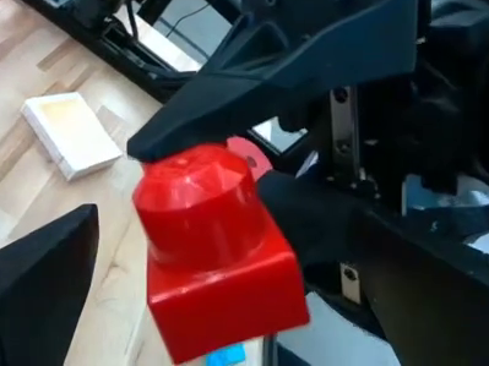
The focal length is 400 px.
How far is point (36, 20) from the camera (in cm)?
51.0
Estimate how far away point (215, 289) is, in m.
0.077
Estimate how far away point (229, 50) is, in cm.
12.2
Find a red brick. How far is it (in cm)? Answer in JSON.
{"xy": [217, 246], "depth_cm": 7.7}
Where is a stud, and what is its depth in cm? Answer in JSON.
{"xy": [193, 175], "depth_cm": 7.9}
